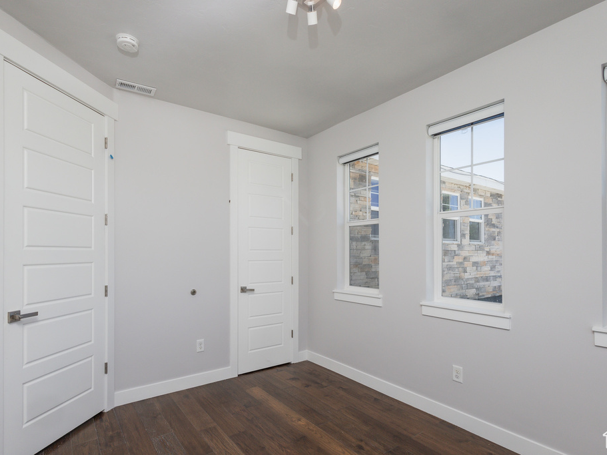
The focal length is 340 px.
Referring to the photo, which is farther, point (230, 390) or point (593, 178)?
point (230, 390)

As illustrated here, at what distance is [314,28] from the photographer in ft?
7.38

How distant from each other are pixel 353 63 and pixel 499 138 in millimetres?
1255

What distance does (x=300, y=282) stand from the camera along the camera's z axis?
13.9 ft

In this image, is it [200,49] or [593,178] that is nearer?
[593,178]

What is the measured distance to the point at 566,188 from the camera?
219 centimetres

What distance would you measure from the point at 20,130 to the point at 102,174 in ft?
2.37

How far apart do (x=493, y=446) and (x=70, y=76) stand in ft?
13.2

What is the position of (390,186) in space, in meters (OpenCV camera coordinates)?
(0.83, -0.40, 3.32)

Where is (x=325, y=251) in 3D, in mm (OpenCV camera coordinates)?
(260, 288, 4098)

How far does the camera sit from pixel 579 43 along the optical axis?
2.13 meters

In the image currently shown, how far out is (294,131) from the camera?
4186 millimetres

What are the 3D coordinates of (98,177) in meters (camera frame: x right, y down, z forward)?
(-1.71, -0.42, 2.77)

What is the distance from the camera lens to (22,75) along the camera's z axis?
2.14m

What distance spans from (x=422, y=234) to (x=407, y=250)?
0.22 metres

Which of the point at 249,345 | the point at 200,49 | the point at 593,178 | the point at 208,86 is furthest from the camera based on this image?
the point at 249,345

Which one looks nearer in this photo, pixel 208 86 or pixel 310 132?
pixel 208 86

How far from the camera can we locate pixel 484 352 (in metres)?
2.54

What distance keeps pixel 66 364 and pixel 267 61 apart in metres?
2.73

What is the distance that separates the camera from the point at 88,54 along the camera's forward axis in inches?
97.5

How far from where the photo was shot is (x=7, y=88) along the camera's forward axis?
6.70ft

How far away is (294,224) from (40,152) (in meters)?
2.62

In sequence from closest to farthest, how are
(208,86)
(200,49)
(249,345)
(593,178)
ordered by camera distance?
(593,178)
(200,49)
(208,86)
(249,345)
